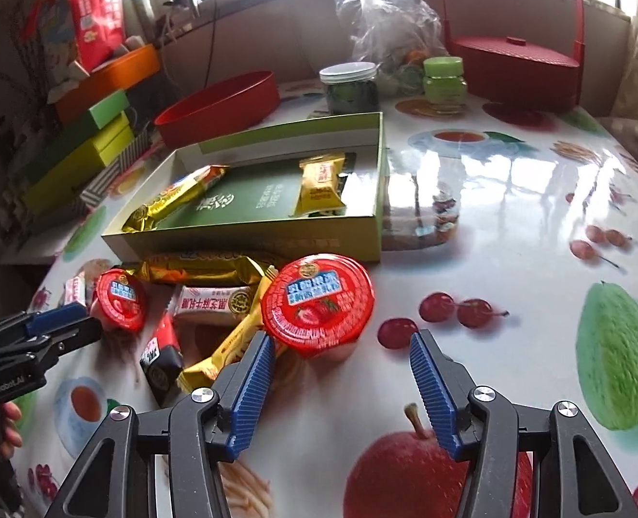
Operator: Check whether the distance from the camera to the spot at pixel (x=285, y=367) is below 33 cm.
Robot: Yes.
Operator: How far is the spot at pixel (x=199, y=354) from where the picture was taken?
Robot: 16.2 cm.
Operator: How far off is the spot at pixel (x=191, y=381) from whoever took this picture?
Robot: 12.3 cm.
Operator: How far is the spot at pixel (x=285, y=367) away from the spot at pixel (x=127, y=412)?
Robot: 9.0 cm.
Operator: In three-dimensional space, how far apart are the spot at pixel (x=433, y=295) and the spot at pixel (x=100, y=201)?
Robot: 48.7 cm.
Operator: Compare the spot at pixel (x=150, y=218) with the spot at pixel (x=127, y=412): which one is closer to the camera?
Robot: The spot at pixel (x=127, y=412).
